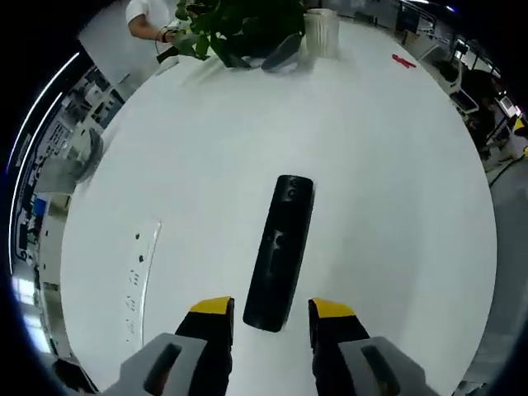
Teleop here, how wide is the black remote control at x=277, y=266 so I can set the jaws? 4.1 centimetres
